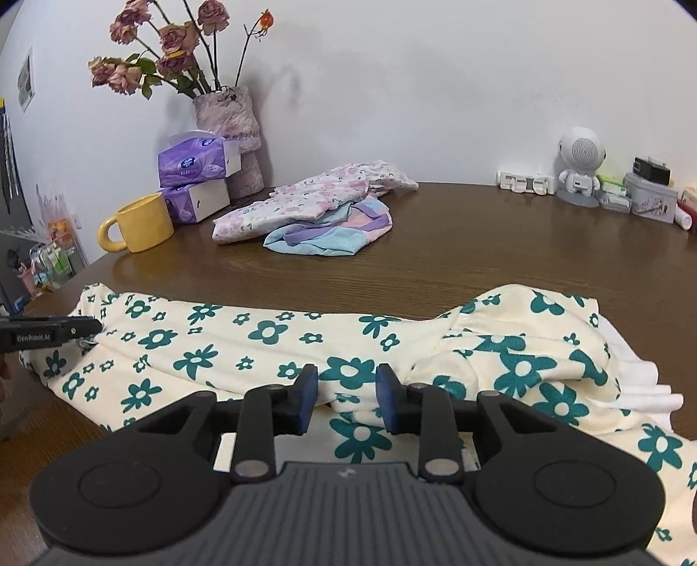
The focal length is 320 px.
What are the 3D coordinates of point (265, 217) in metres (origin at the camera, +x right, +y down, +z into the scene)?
(-0.101, -0.094, 0.378)

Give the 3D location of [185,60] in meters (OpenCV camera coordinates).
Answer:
(-0.298, -0.429, 0.423)

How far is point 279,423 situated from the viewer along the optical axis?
0.286ft

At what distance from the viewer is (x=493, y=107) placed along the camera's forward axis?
466 mm

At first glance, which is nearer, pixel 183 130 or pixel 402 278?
pixel 402 278

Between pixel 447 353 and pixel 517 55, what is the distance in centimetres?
56.1

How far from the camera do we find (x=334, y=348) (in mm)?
199

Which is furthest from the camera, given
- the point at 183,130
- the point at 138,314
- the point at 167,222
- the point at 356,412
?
the point at 183,130

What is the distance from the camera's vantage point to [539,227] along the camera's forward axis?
361 mm

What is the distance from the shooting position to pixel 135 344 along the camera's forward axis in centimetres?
22.6

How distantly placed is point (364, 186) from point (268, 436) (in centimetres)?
44.9

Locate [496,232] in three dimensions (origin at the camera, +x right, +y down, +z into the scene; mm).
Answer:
(177, -75, 358)

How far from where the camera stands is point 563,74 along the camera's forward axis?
374mm

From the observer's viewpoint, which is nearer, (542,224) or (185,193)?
(542,224)

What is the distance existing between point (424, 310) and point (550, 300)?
98 millimetres

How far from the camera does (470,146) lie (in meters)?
0.52

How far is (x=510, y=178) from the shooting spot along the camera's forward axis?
49.7 centimetres

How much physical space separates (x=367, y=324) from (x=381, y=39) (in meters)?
0.55

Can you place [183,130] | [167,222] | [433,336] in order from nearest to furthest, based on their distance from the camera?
[433,336] → [167,222] → [183,130]

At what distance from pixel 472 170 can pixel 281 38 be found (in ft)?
1.58

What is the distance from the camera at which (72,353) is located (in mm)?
225

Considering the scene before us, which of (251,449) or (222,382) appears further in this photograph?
(222,382)

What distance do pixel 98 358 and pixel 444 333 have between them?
10.75 inches
